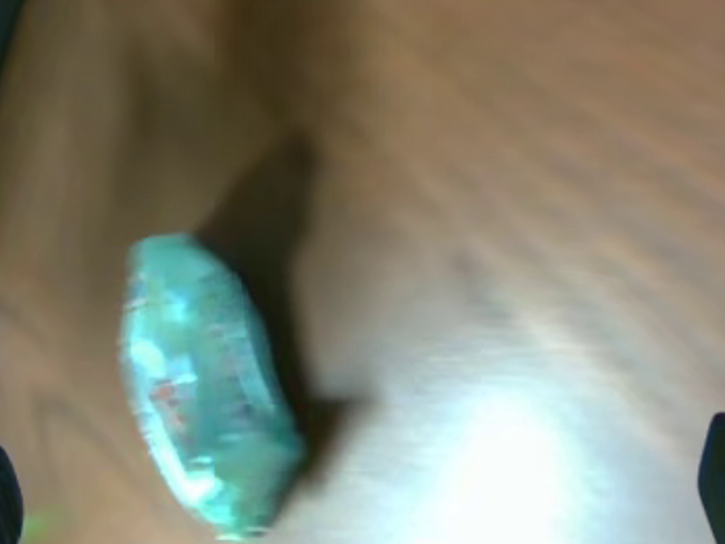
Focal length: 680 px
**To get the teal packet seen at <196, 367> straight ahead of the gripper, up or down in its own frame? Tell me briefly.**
It's down.

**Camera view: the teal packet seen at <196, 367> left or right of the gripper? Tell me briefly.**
Left for the teal packet seen at <196, 367>.

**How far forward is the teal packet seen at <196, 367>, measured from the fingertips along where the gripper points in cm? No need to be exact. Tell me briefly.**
Around 13 centimetres forward.

